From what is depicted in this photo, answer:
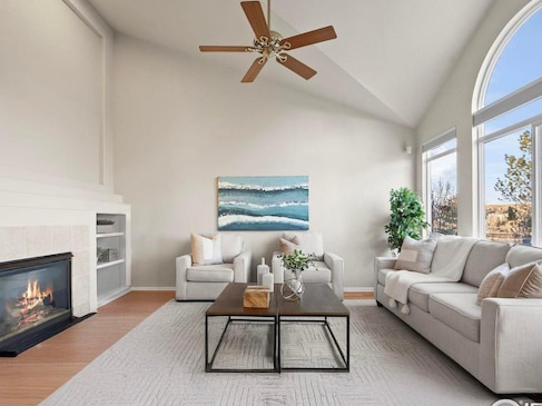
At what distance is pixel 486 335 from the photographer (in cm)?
205

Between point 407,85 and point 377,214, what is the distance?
6.18 ft

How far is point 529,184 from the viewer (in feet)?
10.5

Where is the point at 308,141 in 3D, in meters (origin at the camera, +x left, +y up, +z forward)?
(-0.59, 0.94, 5.35)

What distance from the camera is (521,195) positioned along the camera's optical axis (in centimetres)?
330

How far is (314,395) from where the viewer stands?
206 centimetres

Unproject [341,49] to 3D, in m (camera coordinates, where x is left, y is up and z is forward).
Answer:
(-0.83, 1.81, 4.13)

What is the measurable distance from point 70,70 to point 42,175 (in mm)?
1502

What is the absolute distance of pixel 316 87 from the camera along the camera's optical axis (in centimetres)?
514

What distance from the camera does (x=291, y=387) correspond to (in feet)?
7.10

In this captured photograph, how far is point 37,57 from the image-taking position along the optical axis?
3684 mm

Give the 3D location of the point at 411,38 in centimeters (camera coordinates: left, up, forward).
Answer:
(-155, 181, 386)

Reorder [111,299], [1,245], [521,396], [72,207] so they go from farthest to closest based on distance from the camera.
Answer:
1. [111,299]
2. [72,207]
3. [1,245]
4. [521,396]

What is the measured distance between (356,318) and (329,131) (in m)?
2.89

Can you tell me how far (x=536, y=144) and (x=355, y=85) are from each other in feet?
7.47

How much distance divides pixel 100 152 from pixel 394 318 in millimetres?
4493

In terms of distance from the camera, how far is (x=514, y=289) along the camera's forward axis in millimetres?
2269

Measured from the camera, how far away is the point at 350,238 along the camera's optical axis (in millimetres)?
5288

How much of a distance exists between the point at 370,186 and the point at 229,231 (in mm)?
2298

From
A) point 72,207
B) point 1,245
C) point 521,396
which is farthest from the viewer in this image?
point 72,207

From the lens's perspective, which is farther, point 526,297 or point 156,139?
point 156,139

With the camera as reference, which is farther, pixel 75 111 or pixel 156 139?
pixel 156 139

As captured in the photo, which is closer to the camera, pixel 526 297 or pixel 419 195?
pixel 526 297
